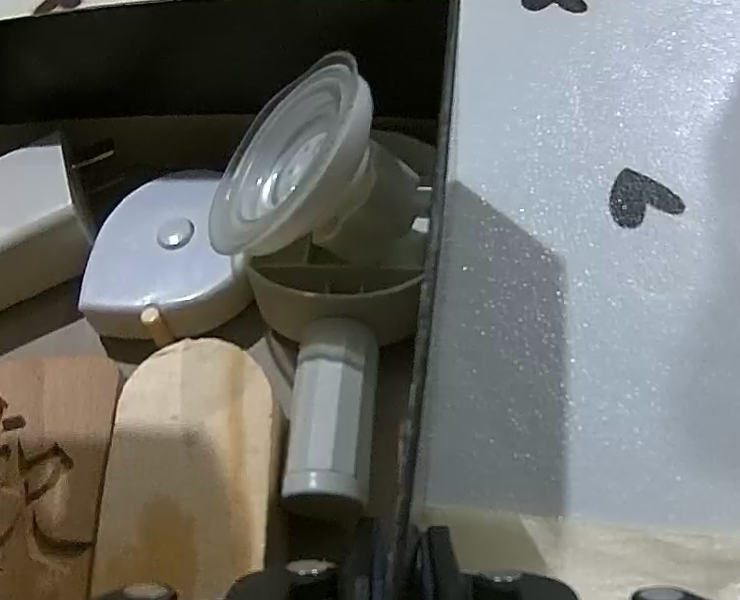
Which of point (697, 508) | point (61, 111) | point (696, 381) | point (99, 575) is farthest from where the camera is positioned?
point (61, 111)

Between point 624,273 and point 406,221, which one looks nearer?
point 406,221

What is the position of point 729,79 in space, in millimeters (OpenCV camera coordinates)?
(140, -90, 259)

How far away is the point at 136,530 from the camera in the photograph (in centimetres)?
15.1

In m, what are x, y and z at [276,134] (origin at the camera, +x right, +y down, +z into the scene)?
(-0.025, -0.044, 0.192)

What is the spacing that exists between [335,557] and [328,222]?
7.9 centimetres

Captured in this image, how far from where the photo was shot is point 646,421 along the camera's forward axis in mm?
184

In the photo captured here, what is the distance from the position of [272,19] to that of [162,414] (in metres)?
0.11

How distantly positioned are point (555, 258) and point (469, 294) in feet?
0.10

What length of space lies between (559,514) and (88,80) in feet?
0.61

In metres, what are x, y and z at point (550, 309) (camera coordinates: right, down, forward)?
(0.051, 0.003, 0.205)

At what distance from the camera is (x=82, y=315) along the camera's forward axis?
0.20 m

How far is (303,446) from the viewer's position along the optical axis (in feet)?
0.53

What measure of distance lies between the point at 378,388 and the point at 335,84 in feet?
0.26

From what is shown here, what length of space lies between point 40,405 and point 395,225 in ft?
0.33

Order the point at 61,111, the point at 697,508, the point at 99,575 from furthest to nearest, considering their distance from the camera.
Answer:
the point at 61,111, the point at 697,508, the point at 99,575

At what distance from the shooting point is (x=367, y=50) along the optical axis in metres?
0.19

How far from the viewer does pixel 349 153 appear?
0.16m

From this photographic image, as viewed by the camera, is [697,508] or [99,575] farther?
[697,508]

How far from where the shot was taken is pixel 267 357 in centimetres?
20.0

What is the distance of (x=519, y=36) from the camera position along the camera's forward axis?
0.28 m

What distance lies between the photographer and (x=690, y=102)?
0.825 ft

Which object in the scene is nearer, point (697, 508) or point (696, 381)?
point (697, 508)
